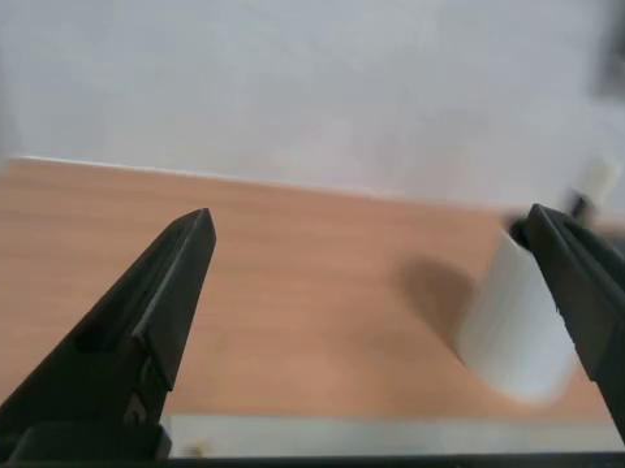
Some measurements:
Operator: Now find how far the point at (x=352, y=380) is from the point at (x=455, y=135). In cm, please. Number only.
Robot: 66.8
Operator: Depth-wise, which is further back, the point at (x=51, y=219) or the point at (x=352, y=380)?
Robot: point at (x=51, y=219)
Operator: How far does the point at (x=422, y=293) sit from the point at (x=542, y=385)? In cm, please. Number only.
Robot: 23.9
Operator: What's the depth of the point at (x=422, y=293) in this frame? In cm, please. Number only.
Robot: 71.3
